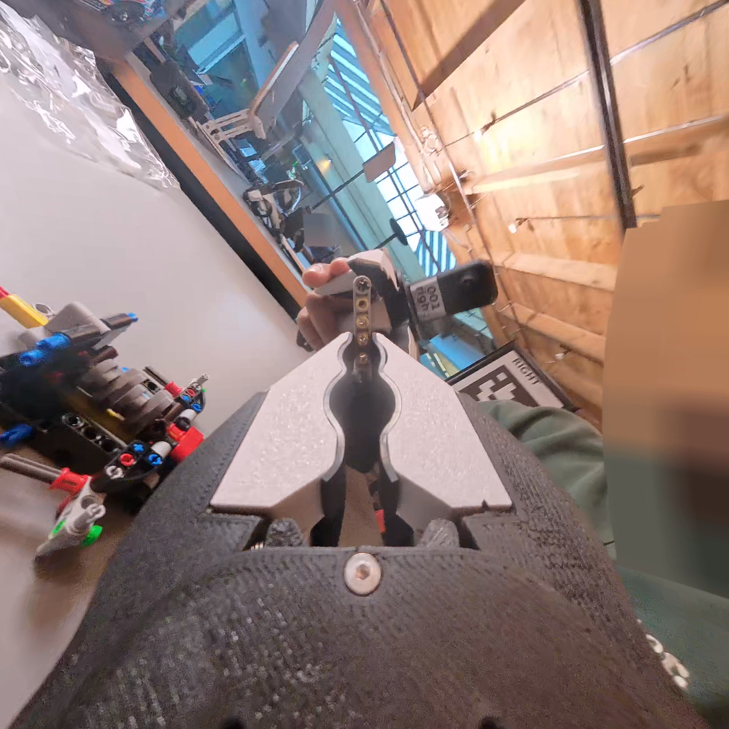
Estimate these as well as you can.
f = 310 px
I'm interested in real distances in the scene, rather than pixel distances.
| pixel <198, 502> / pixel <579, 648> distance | 7 centimetres |
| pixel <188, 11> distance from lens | 355 centimetres |
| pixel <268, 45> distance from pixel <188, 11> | 93 centimetres |
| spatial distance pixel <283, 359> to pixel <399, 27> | 558 centimetres |
